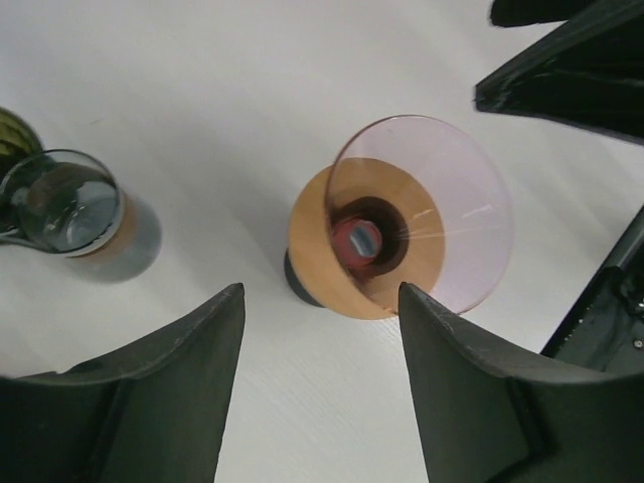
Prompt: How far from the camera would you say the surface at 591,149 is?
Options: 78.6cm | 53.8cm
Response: 53.8cm

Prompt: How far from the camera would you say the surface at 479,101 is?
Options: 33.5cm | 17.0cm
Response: 17.0cm

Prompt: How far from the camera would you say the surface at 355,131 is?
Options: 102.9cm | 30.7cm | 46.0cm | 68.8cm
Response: 46.0cm

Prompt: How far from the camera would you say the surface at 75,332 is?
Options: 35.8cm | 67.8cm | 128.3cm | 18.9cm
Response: 35.8cm

